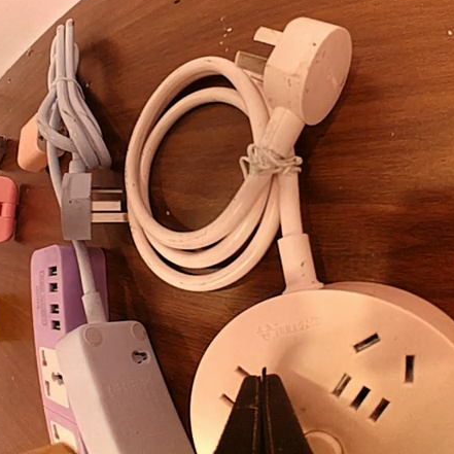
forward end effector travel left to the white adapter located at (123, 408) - 0.7 inches
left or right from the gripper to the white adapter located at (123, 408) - left
